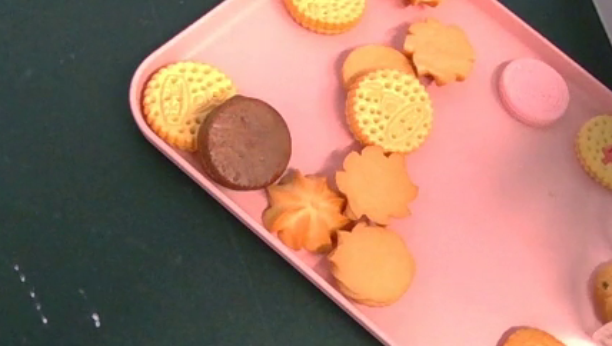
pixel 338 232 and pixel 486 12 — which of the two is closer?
pixel 338 232

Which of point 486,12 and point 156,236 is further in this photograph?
point 486,12

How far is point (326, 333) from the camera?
0.930 ft

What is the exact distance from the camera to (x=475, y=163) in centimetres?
34.1

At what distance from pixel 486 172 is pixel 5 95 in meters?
0.249

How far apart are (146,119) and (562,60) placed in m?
0.249

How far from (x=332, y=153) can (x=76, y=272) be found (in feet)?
0.444

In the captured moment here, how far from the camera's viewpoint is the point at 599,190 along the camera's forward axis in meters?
0.351

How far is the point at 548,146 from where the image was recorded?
14.05 inches

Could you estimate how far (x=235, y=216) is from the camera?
11.78 inches

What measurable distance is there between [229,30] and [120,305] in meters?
0.159

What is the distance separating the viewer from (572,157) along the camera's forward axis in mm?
357

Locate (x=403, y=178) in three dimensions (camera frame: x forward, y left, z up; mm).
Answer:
(312, -50, -3)

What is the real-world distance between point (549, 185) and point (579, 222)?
26 mm

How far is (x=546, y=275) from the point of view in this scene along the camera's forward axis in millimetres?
320

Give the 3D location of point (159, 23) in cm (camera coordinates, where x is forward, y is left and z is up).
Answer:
(34.0, 7.8, 8.0)

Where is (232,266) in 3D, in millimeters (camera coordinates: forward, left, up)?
(289, 34, -43)

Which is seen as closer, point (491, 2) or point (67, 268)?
point (67, 268)

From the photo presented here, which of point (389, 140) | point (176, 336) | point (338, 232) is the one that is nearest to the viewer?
point (176, 336)

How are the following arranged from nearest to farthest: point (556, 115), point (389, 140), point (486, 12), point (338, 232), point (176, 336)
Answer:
point (176, 336) → point (338, 232) → point (389, 140) → point (556, 115) → point (486, 12)

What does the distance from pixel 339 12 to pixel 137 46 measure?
11.2cm

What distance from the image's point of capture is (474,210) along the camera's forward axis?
327 mm

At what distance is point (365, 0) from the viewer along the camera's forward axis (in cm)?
36.3
